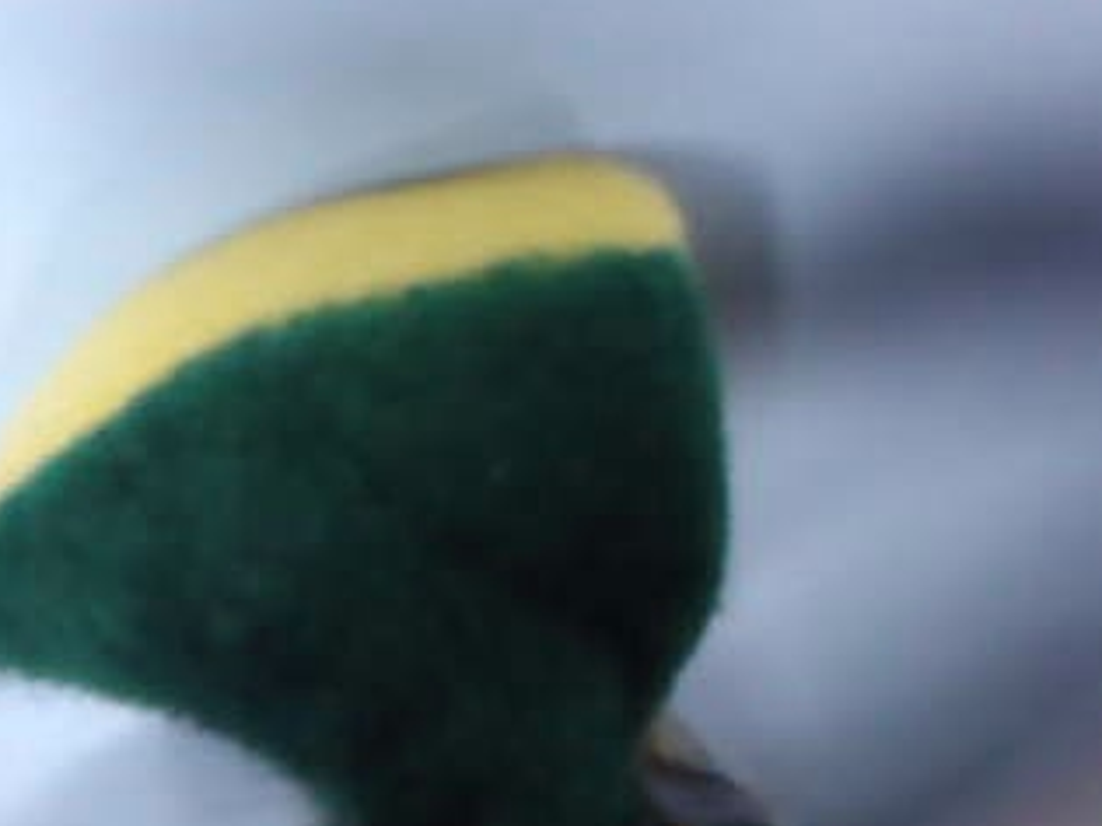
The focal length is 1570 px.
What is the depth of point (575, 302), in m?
0.129
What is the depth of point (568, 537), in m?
0.129
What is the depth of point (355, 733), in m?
0.123
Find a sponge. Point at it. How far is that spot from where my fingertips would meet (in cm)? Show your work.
Where the fingertips would meet: at (565, 730), depth ≈ 13.4 cm
Sponge: at (365, 498), depth ≈ 12.6 cm
Forward = object depth - fingertip depth = 12.6 - 13.4 = -0.8 cm
Right of the fingertips ≈ -1.6 cm
Down from the fingertips ≈ -2.0 cm
Distance = √(forward² + right² + down²) = √((-0.8)² + (-1.6)² + (-2.0)²) = 2.7 cm
